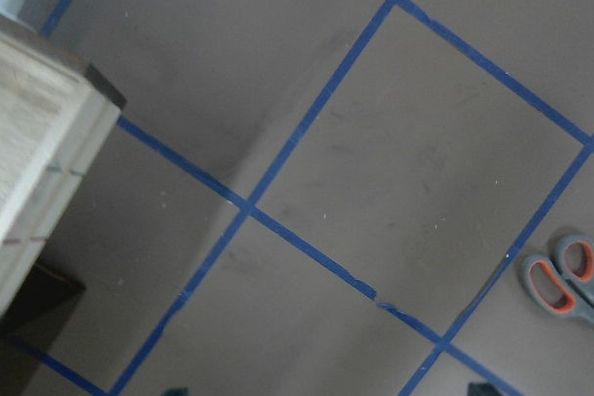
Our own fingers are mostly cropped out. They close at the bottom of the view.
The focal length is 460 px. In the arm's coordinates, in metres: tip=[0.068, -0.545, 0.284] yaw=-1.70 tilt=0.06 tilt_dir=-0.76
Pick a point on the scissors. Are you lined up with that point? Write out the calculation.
Scissors: pixel (565, 278)
Where the gripper would land: (296, 274)
Error right in the picture ≈ 0.262 m
Error up in the picture ≈ -0.009 m
Picture right, in the arm's axes = (cos(yaw), sin(yaw)) = (cos(-1.70), sin(-1.70)) = (-0.129, -0.992)
Picture up, in the arm's axes = (-sin(yaw), cos(yaw)) = (0.992, -0.129)
Move = error right × picture right + error up × picture up = 0.262 × (-0.129, -0.992) + (-0.009) × (0.992, -0.129) = (-0.043, -0.259) m
Target = tip + move = (0.068, -0.545) + (-0.043, -0.259) = (0.025, -0.804) m
Distance to move = √((-0.043)² + (-0.259)²) = 0.263 m
Lined up (within 0.02 m)? 0.263 ≥ 0.02, so no
